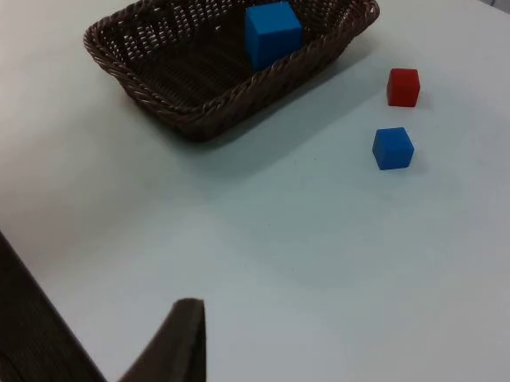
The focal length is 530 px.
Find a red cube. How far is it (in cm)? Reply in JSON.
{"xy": [404, 87], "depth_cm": 57.3}
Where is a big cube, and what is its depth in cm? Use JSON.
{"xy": [273, 33], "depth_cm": 57.1}
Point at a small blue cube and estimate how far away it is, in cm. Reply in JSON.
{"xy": [392, 147], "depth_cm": 51.1}
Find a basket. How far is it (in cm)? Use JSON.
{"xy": [168, 70], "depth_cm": 61.8}
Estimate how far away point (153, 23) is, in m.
0.61
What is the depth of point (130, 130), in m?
0.57
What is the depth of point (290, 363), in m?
0.40
